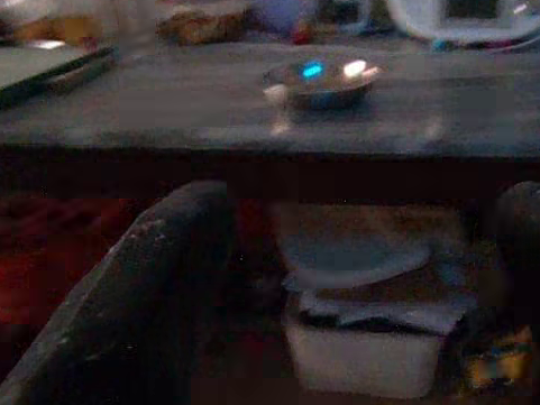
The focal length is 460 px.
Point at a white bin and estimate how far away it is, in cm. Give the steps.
Location: (381, 365)
Endpoints: (288, 338), (433, 378)
Apparent span = sqrt((433 - 288)^2 + (378 - 338)^2) = 150 px
Actual span ≈ 29.9 cm
Depth = focal length * actual span / apparent span = 460 * 29.9 / 150 = 91.7 cm
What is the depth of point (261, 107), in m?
0.50
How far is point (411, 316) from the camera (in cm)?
81.8
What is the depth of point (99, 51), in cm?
66.9
